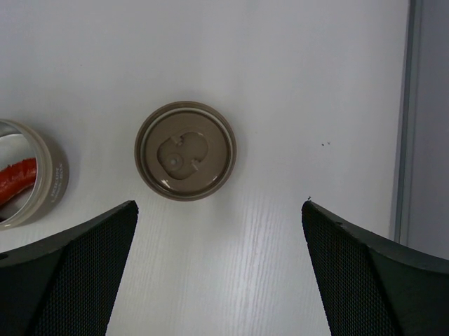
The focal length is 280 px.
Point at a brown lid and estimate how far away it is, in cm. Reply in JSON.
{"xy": [184, 152], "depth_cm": 32.8}
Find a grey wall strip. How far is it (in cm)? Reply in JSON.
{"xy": [414, 31], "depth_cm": 36.4}
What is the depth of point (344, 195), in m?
0.336
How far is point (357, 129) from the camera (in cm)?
34.6
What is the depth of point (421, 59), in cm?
35.9
